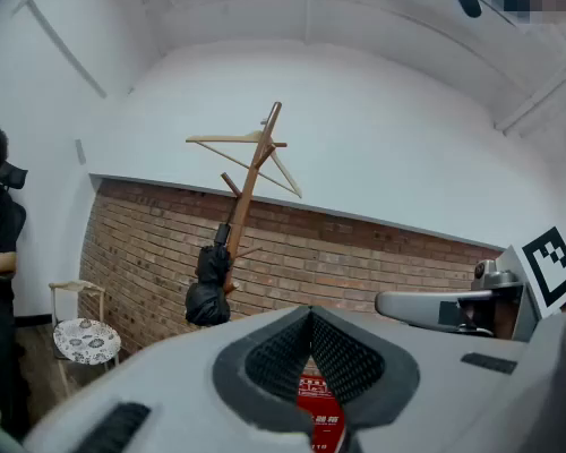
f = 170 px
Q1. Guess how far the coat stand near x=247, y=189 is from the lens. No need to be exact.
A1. around 51 centimetres

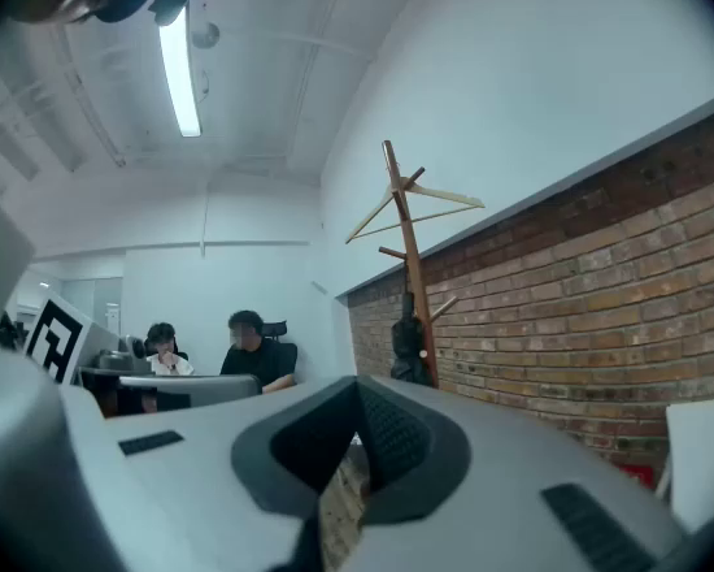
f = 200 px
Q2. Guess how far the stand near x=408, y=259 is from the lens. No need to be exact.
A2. around 51 centimetres

